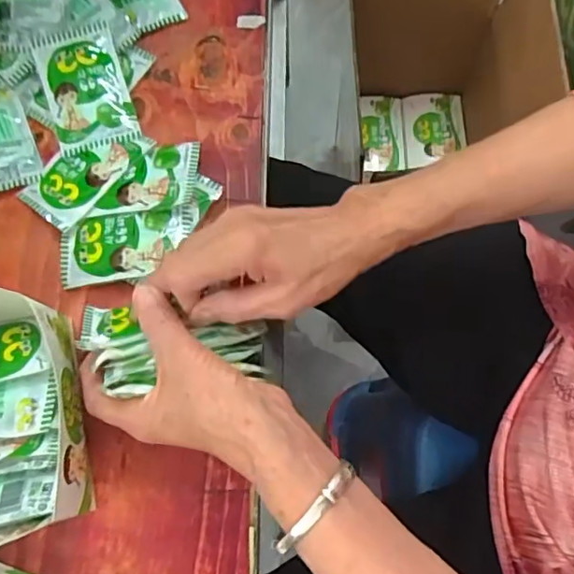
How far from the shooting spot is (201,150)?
46.6cm

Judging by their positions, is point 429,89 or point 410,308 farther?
point 429,89

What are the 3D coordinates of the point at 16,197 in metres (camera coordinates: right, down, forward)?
(-0.222, -0.073, 0.461)

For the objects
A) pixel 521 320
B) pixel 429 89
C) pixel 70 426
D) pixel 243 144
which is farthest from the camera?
pixel 429 89

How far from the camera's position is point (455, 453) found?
19.96 inches

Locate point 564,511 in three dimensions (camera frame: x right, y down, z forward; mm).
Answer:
(157, 127, 315)

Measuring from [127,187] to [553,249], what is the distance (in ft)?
1.199

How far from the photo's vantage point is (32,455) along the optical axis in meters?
0.348

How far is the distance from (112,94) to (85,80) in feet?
0.083

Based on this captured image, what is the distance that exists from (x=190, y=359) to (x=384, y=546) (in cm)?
14.5

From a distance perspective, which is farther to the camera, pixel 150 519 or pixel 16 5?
pixel 16 5

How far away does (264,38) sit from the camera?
1.670 feet

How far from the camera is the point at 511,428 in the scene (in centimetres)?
37.6

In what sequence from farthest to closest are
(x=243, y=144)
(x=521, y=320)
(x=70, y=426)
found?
(x=243, y=144) → (x=521, y=320) → (x=70, y=426)

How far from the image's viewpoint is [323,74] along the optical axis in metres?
1.266

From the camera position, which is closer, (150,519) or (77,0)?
(150,519)

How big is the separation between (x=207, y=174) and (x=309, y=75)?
898mm

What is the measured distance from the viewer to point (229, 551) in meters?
0.377

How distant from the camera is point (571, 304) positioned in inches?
15.78

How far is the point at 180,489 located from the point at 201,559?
0.048 metres

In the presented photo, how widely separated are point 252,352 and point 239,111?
22.5 cm

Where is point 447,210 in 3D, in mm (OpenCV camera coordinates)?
(98, -46, 341)

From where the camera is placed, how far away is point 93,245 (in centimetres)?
43.6
